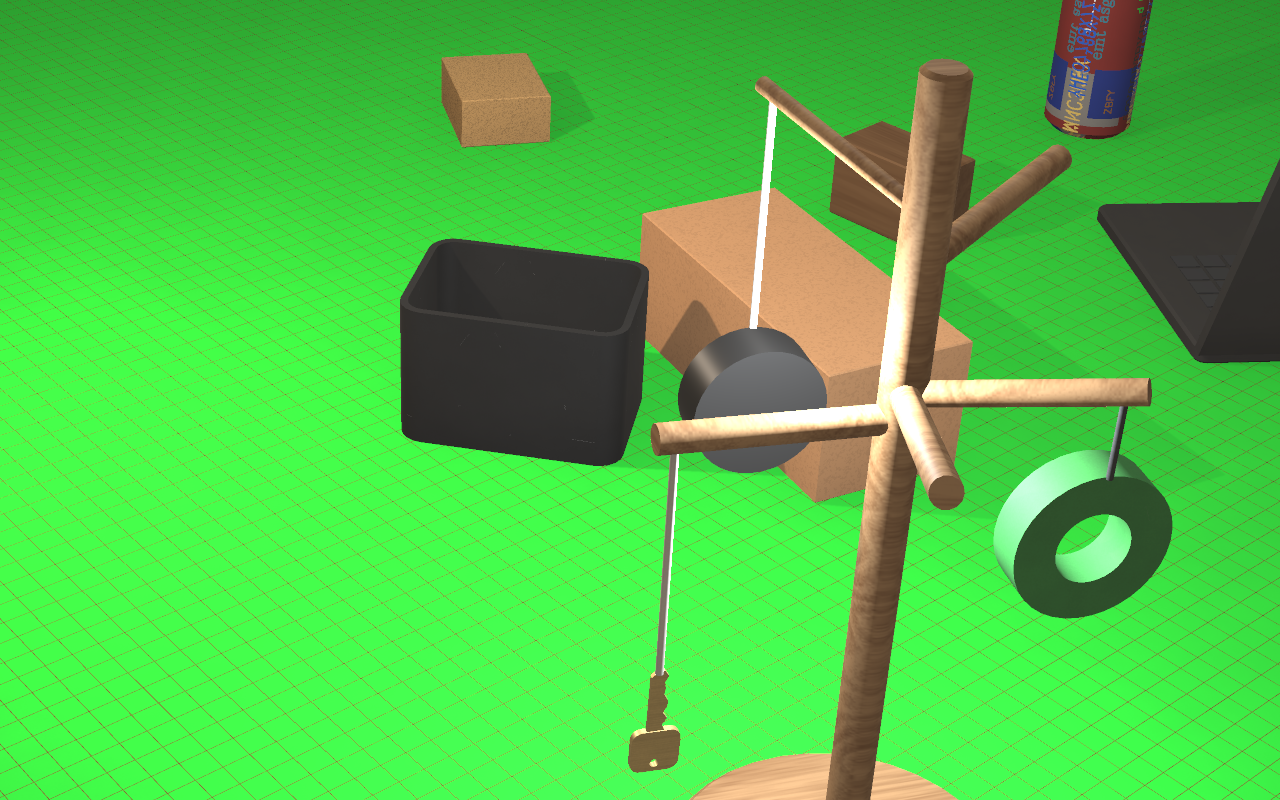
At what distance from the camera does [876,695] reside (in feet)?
2.87

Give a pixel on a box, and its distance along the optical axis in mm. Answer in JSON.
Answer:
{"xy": [495, 100], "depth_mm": 1583}

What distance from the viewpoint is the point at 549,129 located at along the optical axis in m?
1.61

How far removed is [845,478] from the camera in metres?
1.21

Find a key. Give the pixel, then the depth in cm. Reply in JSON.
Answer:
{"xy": [655, 734], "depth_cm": 86.2}

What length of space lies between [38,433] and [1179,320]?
0.73m

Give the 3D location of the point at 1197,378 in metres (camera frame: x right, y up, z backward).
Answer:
(0.360, 0.014, -1.353)

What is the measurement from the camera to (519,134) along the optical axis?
1.60m

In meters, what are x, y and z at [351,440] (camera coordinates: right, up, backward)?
(-0.171, -0.024, -1.240)

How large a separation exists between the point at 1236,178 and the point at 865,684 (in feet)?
2.90

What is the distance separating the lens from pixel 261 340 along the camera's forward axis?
1.33 m

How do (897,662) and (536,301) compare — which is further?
(536,301)

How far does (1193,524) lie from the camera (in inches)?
47.60

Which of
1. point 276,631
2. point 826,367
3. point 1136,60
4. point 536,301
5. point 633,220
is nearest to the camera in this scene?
point 276,631

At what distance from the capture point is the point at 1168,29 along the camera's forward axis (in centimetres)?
188.6

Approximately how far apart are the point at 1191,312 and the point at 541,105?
51.2 cm

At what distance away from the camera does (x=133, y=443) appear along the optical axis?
1226 millimetres

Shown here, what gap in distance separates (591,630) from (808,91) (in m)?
0.75
